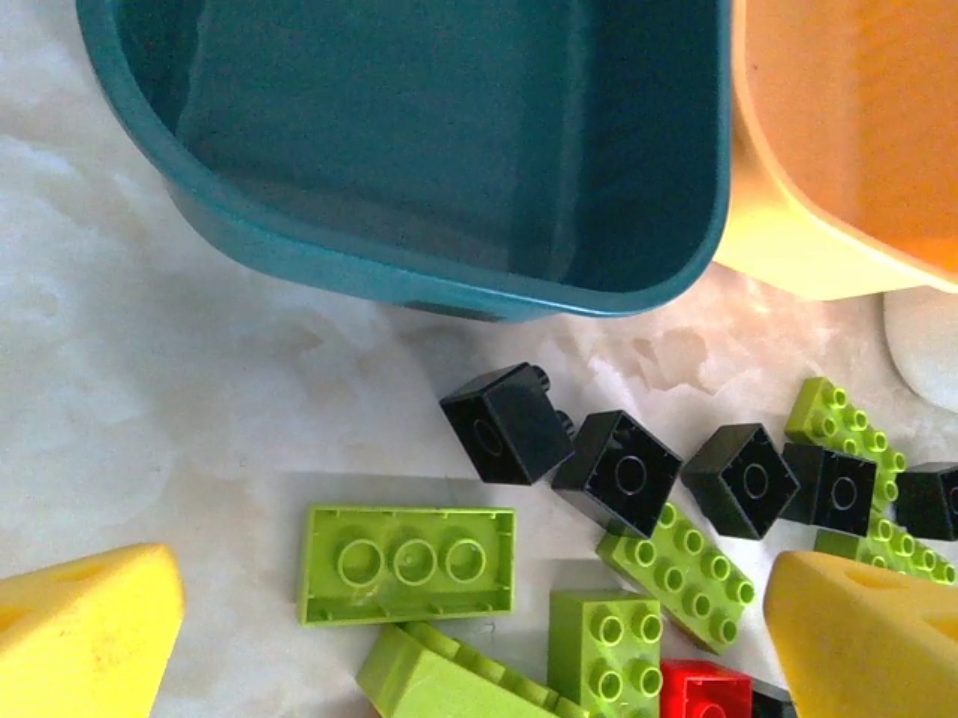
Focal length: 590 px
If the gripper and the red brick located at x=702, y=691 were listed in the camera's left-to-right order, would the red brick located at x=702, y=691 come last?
Yes.

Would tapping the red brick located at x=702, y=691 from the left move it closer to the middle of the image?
No.

